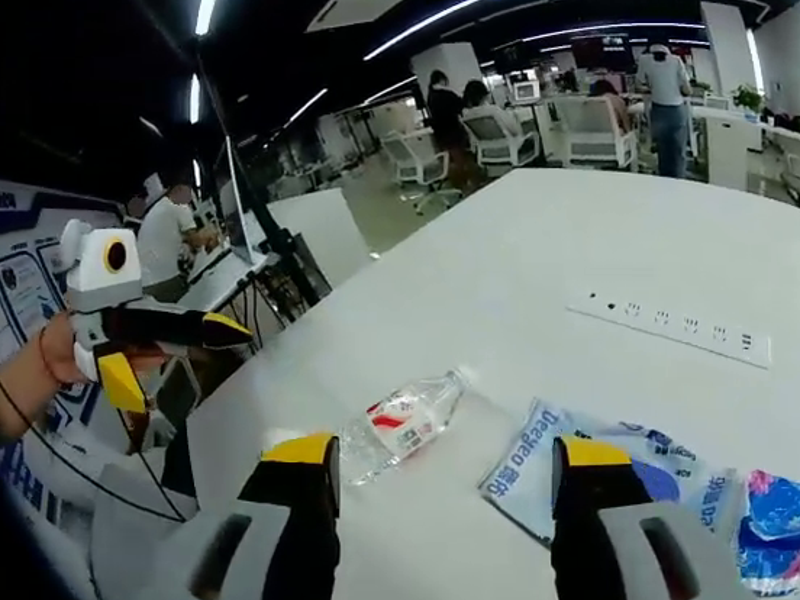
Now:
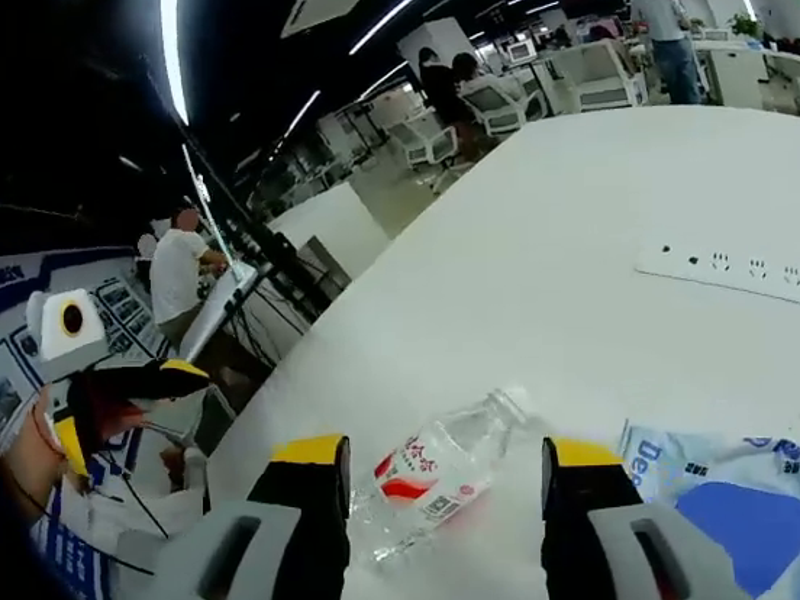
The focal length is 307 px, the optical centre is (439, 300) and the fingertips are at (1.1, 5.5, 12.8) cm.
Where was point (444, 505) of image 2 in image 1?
[412, 436]
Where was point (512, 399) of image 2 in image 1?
[464, 375]
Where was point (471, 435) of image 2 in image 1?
[434, 396]
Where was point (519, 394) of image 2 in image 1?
[469, 373]
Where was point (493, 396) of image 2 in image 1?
[453, 372]
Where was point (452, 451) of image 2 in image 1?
[422, 402]
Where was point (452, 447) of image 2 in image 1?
[423, 400]
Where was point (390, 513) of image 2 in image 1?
[376, 438]
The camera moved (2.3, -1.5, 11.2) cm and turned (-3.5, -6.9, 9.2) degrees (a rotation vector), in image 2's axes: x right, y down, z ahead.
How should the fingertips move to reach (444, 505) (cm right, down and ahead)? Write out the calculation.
In image 1: (412, 436)
Lens distortion: too large to triangulate
Estimated depth ≈ 15.6 cm
Right of the camera ≈ 0.3 cm
Down from the camera ≈ 12.4 cm
From the fingertips = (right, down, depth) - fingertips = (0.3, 12.4, 15.6) - (1.1, 5.5, 12.8) = (-0.8, 6.9, 2.8) cm
If I closed now, would that point be between the fingertips? no
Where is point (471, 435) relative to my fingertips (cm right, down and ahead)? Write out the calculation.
In image 1: (434, 396)
Lens distortion: too large to triangulate
Estimated depth ≈ 17.6 cm
Right of the camera ≈ 2.0 cm
Down from the camera ≈ 8.3 cm
From the fingertips = (right, down, depth) - fingertips = (2.0, 8.3, 17.6) - (1.1, 5.5, 12.8) = (0.9, 2.8, 4.8) cm
If I closed now, would that point be between the fingertips? no
